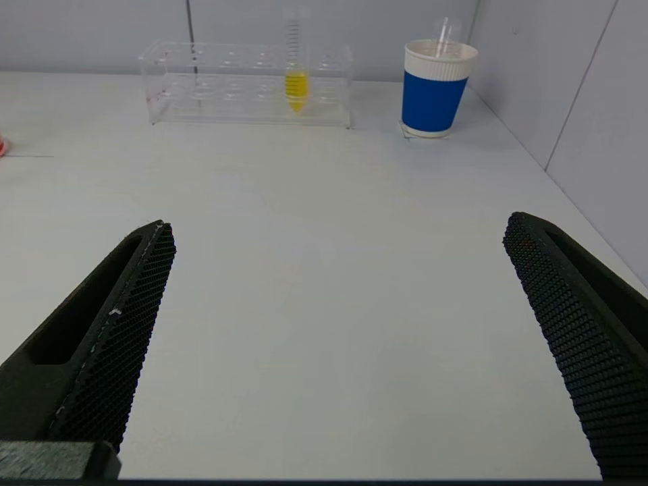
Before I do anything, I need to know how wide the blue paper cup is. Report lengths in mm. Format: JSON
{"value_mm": 63}
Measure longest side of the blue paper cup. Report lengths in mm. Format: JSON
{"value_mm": 90}
